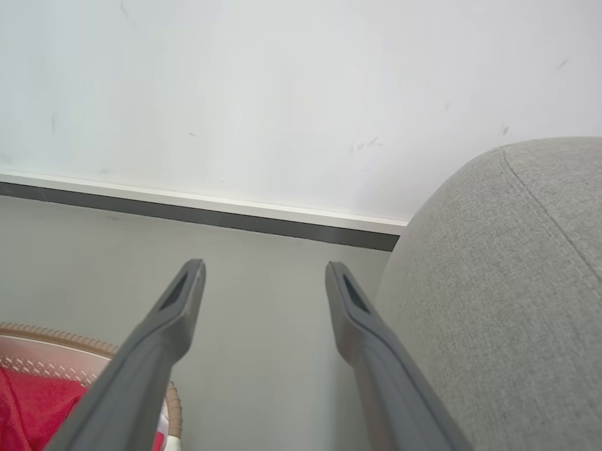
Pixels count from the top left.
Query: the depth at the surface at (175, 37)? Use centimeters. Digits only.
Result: 43.7
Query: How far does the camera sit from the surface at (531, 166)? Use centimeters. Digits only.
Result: 21.5
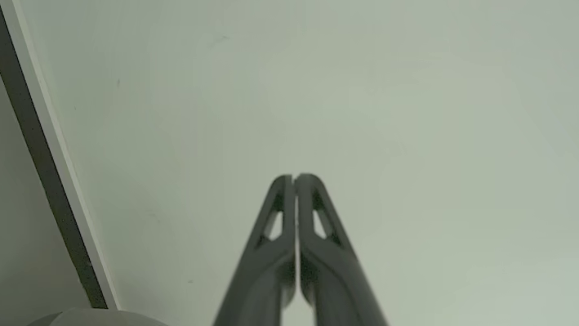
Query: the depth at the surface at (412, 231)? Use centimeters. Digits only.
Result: 80.2
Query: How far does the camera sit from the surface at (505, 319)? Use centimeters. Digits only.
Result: 93.5
